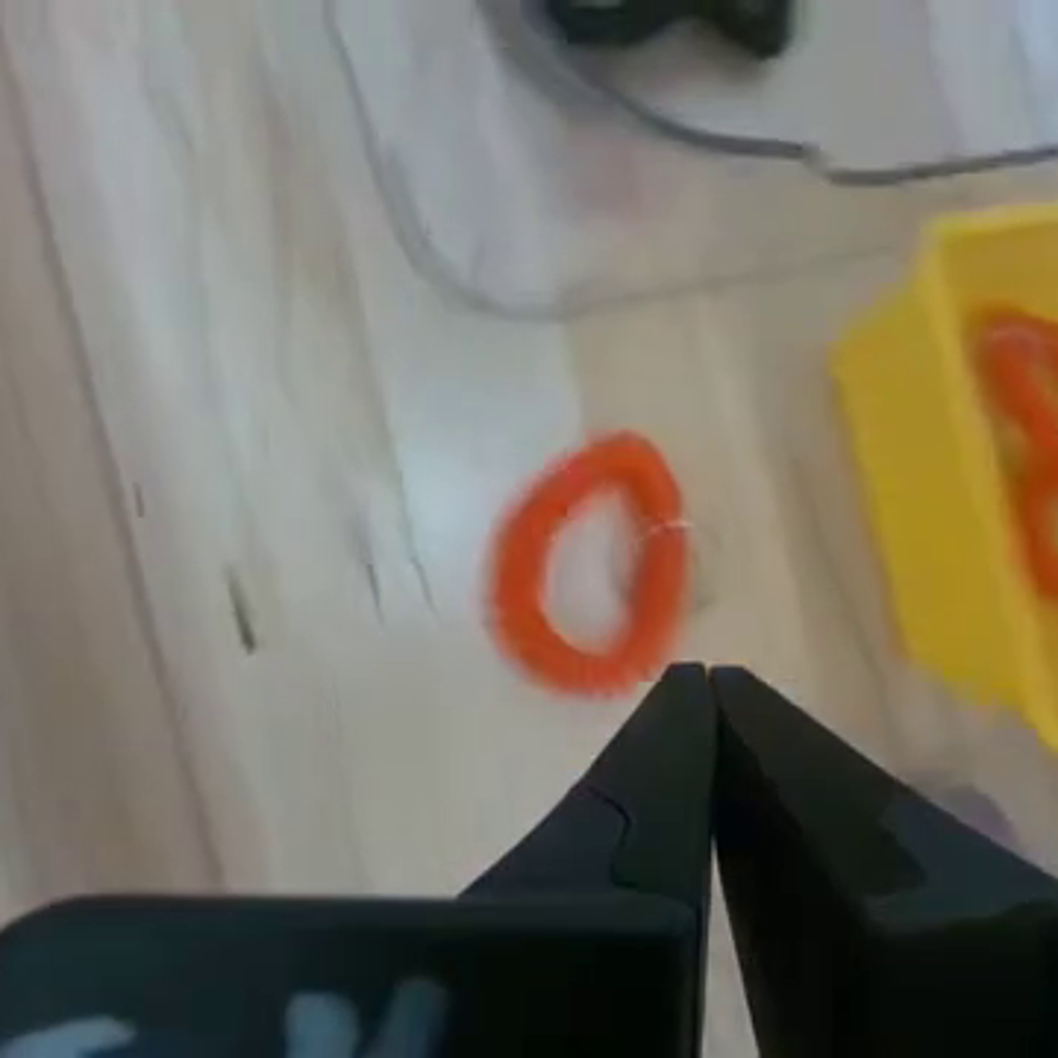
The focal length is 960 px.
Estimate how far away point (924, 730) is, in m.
0.249
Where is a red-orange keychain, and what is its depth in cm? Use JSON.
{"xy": [1035, 354], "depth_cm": 25.3}
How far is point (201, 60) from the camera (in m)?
0.195
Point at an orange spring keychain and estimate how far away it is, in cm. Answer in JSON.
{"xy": [618, 465], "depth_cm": 21.7}
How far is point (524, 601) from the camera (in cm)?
20.7
